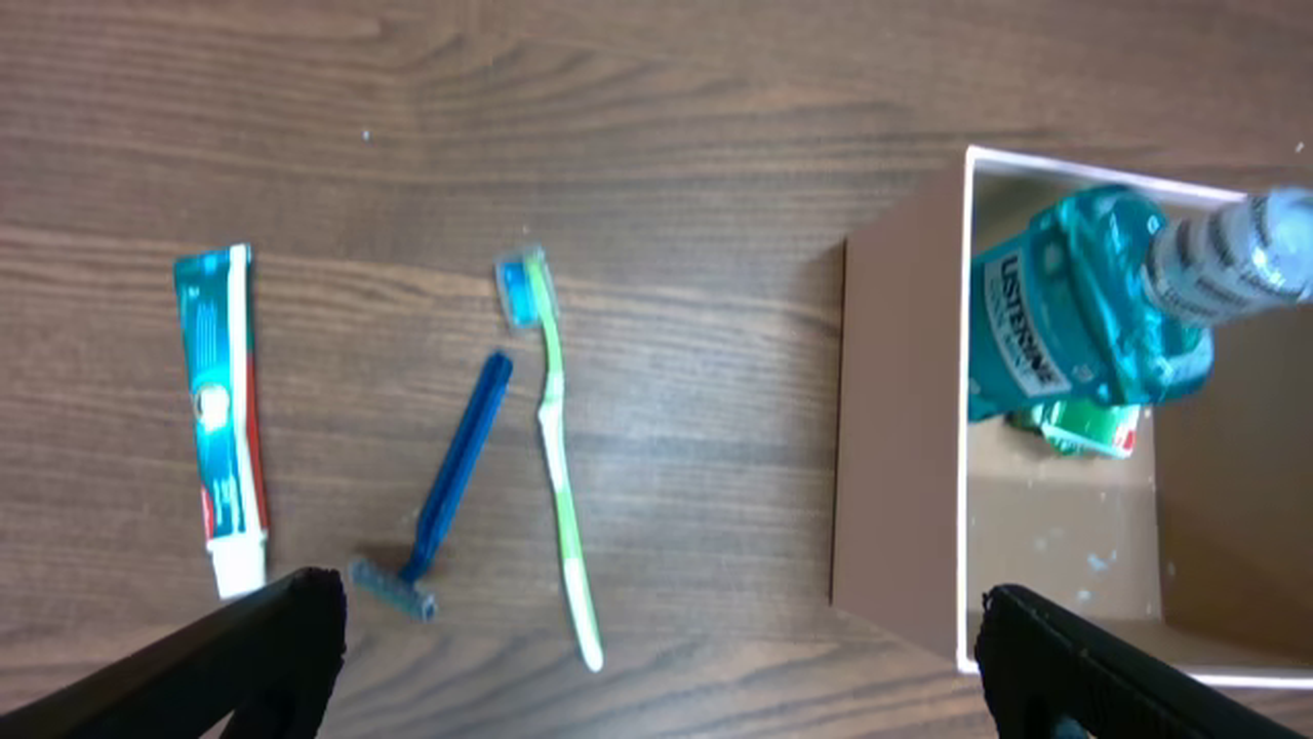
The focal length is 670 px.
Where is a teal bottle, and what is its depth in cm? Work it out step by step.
Position in the image: (1104, 290)
Opposite edges: (1129, 190), (1149, 402)
Span in pixels = √((1149 - 1129)² + (402 - 190)²) = 213 px
Physical span ≈ 6.9 cm
Distance from the camera = focal length · physical span / span in pixels = 670 · 6.9 / 213 = 21.7 cm
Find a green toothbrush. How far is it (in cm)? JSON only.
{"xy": [522, 274], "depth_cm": 30.5}
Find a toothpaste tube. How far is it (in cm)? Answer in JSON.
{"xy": [212, 276], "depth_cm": 28.1}
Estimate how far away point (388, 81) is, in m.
0.315
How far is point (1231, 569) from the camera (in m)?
0.306
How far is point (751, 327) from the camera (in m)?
0.328
